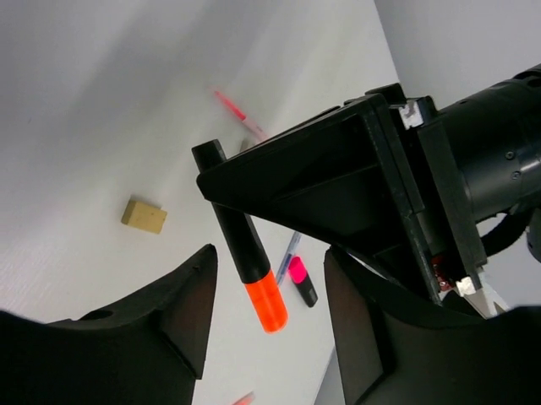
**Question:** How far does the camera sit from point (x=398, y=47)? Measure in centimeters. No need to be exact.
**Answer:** 72 cm

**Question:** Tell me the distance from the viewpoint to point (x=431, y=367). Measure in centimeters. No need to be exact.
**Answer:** 5 cm

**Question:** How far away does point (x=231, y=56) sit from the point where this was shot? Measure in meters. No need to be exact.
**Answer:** 0.34 m

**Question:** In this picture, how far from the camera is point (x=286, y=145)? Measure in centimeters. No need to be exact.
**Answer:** 14 cm

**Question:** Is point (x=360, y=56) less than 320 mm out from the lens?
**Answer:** no

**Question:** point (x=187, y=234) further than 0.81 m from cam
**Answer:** no

